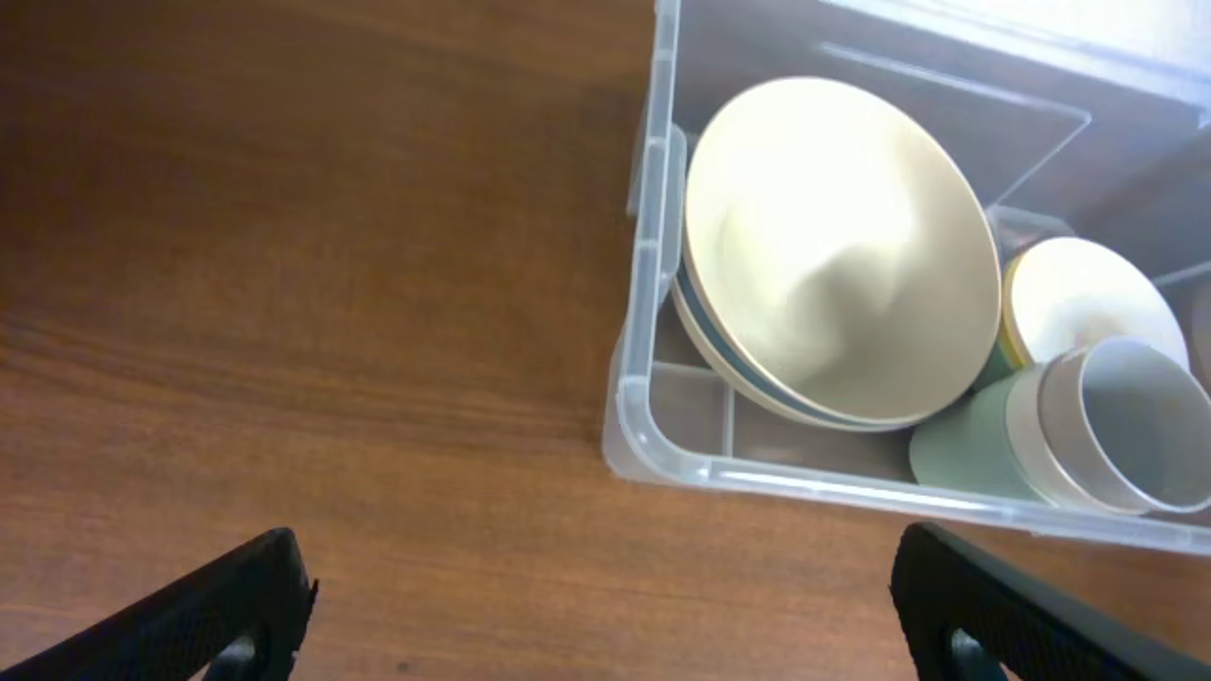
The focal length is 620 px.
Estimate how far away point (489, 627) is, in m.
0.303
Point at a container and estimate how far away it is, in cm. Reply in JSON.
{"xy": [1056, 87], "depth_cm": 36.2}
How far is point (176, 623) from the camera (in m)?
0.067
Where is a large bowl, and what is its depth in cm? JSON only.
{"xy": [842, 271], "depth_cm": 39.0}
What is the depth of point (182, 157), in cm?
35.7
